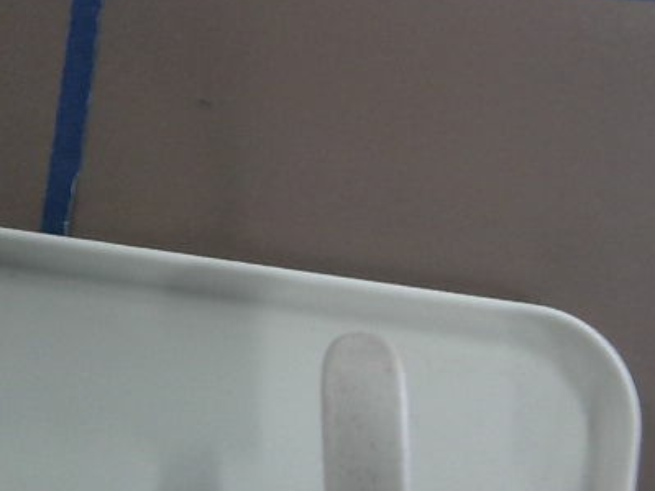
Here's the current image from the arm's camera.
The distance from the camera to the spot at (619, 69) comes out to 24.8 centimeters.
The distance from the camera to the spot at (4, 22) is 23.8 centimeters.
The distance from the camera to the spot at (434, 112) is 24.3 centimeters.
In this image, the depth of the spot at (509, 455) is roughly 22.8 centimeters.
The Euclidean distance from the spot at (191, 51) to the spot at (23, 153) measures 6.1 centimeters.
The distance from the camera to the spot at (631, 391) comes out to 22.4 centimeters.
